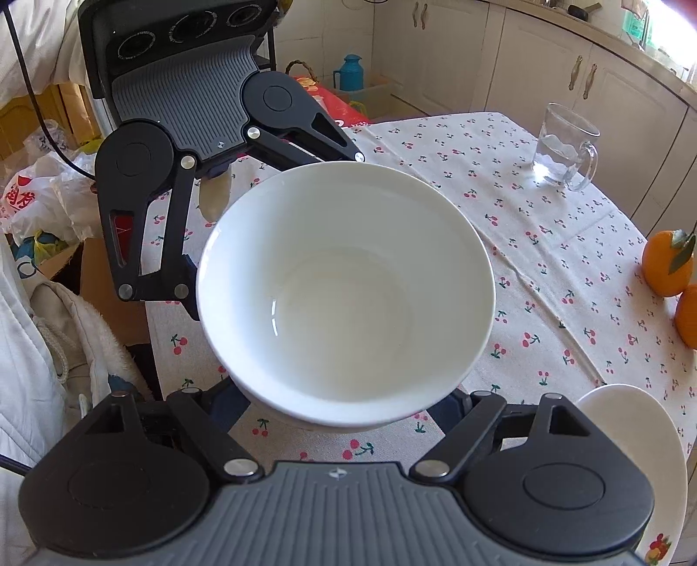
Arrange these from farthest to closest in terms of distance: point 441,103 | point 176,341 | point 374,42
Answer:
point 374,42, point 441,103, point 176,341

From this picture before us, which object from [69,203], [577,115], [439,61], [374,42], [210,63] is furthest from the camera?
[374,42]

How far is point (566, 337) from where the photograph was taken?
219 mm

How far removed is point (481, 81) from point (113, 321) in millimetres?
1467

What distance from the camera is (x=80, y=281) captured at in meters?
0.500

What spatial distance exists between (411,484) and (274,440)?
148mm

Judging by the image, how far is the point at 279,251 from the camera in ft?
0.434

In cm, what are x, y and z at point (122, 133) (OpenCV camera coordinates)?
(-10.1, -7.8, 11.3)

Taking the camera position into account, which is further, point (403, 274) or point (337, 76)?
point (337, 76)

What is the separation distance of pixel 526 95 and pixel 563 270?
107.5cm

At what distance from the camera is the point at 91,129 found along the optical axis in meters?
0.817

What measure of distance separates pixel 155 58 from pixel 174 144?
0.049 metres

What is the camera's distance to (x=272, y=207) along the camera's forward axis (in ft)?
0.413

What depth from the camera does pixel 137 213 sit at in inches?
4.78

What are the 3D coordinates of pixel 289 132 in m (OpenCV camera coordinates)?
(-0.026, -0.092, 0.162)

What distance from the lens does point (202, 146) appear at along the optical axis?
13.4 centimetres

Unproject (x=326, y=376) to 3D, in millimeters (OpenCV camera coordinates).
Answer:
(-4, 29, 121)

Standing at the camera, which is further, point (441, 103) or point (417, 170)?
point (441, 103)

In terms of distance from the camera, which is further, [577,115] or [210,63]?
[577,115]

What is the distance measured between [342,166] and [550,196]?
0.343 metres

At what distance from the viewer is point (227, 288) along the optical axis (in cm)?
11.1

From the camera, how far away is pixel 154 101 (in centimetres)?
11.7
